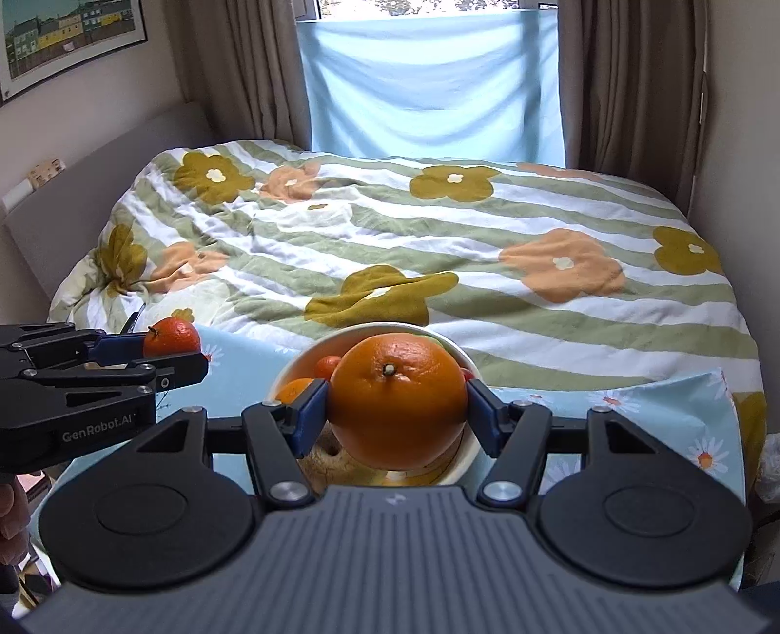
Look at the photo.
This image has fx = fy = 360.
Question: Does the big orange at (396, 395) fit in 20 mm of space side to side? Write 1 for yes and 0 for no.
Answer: 0

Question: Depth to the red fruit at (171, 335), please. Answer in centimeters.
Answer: Depth: 18.0 cm.

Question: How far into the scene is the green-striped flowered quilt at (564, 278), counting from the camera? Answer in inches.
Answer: Roughly 27.4 in from the viewpoint.

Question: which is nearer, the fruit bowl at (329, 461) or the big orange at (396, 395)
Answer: Should be the big orange.

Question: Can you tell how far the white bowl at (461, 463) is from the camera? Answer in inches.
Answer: I'd estimate 9.9 in.

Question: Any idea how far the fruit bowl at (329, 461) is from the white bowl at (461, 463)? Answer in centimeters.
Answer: The distance is about 9.8 cm.

